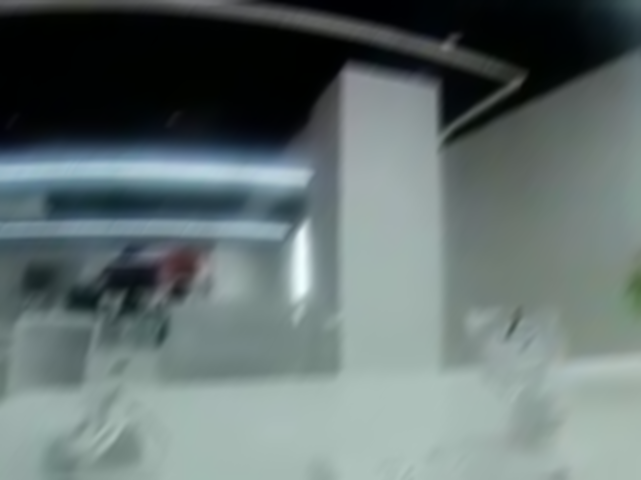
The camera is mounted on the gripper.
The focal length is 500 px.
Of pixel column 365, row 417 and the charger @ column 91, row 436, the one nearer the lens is the charger @ column 91, row 436.
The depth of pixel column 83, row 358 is 180 centimetres.
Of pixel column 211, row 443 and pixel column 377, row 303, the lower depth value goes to pixel column 211, row 443.
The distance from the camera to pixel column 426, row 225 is 321 centimetres.
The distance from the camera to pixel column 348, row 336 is 299 centimetres.
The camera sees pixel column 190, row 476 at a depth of 34 centimetres.
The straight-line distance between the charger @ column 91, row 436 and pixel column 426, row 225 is 297 centimetres.
